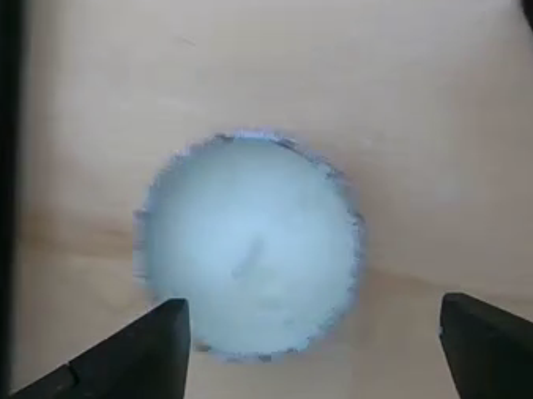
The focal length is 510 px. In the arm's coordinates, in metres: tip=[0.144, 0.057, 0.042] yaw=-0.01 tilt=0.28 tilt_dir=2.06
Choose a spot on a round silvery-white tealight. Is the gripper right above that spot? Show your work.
Round silvery-white tealight: at (251, 243)
Going straight down, the gripper lands at: (313, 292)
Gap right in the image ~ -0.016 m
Gap up in the image ~ 0.012 m
Image right, in the arm's axes = (cos(yaw), sin(yaw)) = (cos(-0.01), sin(-0.01)) = (1.000, -0.010)
Image up, in the arm's axes = (-sin(yaw), cos(yaw)) = (0.010, 1.000)
Move = gap right * image right + gap up * image up = -0.016 * (1.000, -0.010) + 0.012 * (0.010, 1.000) = (-0.016, 0.012) m
New position = tip + move = (0.144, 0.057) + (-0.016, 0.012) = (0.128, 0.069) m
Length of the move = sqrt((-0.016)**2 + 0.012**2) = 0.02000 m
Lined up (within 0.02 m)? 0.02000 >= 0.02, so no
